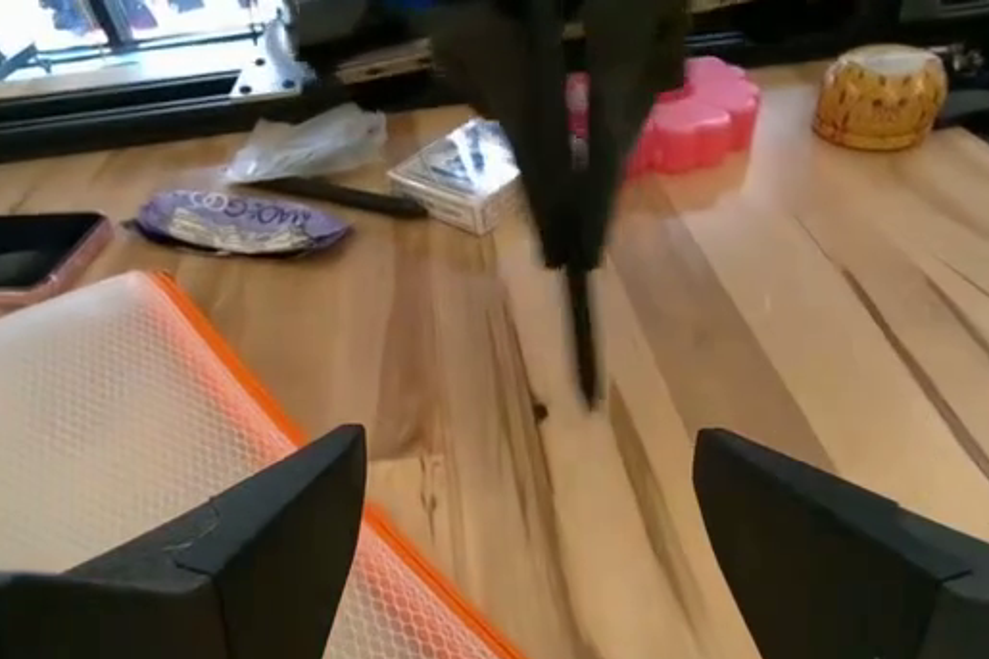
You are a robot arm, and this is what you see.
Suppose the arm on whichever side of the frame is closer handles the pouch. Is that the left-side arm?
Answer: yes
To swap the small silvery packet at pixel 467,171 and the pouch, which way should someone at the camera slide the pouch, left or right?
Answer: right
Suppose the picture is mirrored left-to-right. Is the small silvery packet at pixel 467,171 then to the left or right of the purple packet at pixel 229,218?
Answer: left
